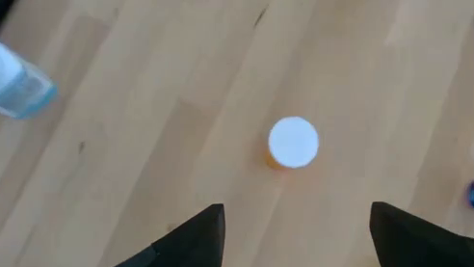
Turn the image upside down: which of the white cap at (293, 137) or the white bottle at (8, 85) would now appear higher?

the white cap

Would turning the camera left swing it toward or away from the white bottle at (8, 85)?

toward

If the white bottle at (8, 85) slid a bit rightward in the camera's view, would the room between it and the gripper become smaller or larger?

smaller

